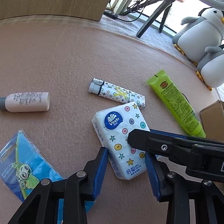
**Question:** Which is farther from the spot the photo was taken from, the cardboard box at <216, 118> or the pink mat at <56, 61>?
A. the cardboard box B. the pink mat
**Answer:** A. the cardboard box

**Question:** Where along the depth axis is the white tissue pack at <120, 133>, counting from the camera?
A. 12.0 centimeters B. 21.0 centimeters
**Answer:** A. 12.0 centimeters

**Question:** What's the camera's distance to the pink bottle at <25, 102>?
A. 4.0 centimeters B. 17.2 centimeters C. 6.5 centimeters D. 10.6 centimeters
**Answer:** D. 10.6 centimeters

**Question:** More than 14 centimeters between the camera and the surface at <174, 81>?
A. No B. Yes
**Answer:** B. Yes

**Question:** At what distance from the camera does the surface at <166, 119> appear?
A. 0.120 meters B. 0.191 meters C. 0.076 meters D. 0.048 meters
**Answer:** B. 0.191 meters

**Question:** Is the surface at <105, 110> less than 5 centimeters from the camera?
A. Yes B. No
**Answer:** B. No

